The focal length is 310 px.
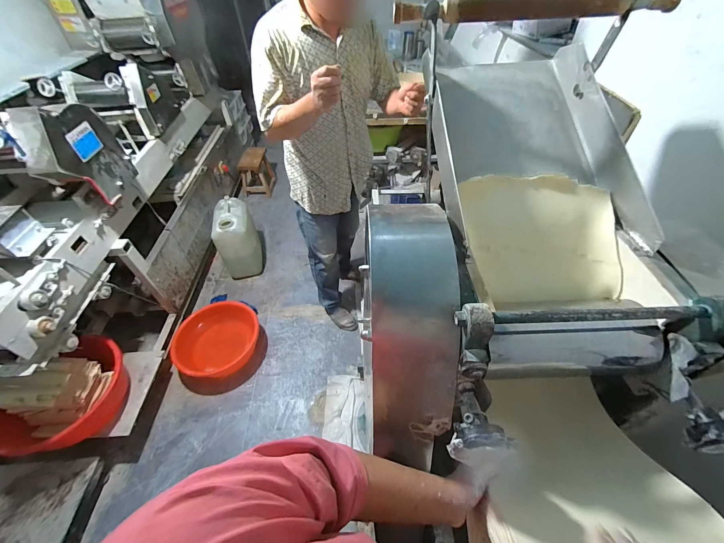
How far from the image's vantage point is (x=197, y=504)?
0.672ft

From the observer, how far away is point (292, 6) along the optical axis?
875 millimetres

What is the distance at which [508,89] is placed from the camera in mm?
647

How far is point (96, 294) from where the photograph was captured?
119.3 cm

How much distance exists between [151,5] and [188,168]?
2.599 ft

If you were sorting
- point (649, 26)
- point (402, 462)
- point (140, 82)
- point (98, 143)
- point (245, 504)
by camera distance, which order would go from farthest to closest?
point (140, 82) → point (98, 143) → point (649, 26) → point (402, 462) → point (245, 504)

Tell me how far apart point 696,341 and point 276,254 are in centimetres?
193.6

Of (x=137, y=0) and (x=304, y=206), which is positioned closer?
(x=304, y=206)

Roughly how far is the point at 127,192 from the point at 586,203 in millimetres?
1608

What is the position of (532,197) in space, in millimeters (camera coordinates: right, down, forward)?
(303, -131, 551)

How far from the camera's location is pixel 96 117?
1.176 m

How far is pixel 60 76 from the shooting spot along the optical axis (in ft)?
4.691

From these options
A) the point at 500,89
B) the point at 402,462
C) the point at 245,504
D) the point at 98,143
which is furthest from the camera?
the point at 98,143

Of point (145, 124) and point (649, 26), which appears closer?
point (649, 26)

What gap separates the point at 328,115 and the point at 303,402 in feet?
3.914

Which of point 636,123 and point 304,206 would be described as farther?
point 304,206

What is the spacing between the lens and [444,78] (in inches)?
25.06

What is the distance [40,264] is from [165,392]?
2.426ft

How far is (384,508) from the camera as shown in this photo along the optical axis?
406 mm

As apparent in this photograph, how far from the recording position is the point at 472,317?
1.253ft

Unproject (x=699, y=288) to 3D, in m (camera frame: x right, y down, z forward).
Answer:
(0.488, 0.025, 0.449)

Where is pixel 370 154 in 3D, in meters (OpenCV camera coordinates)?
(0.033, -0.465, 1.232)

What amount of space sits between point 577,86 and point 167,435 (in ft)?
5.918
